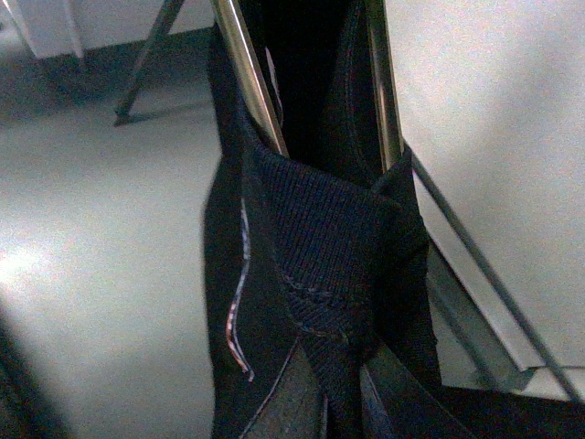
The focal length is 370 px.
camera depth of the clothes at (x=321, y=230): 6.8 cm
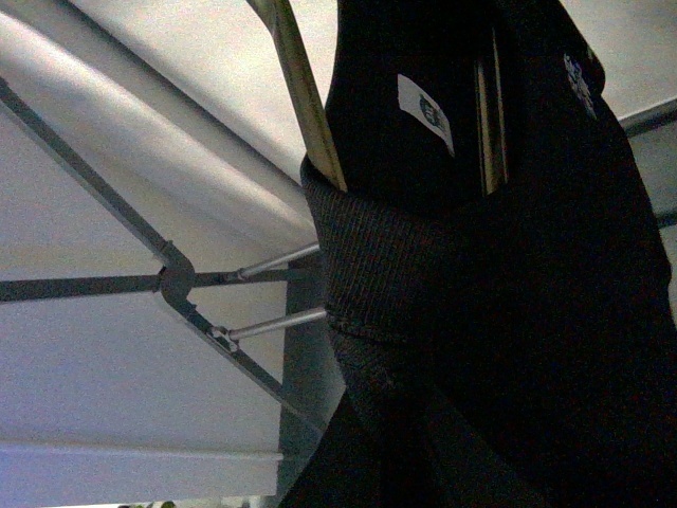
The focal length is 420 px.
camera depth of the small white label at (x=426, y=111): 13.5 cm
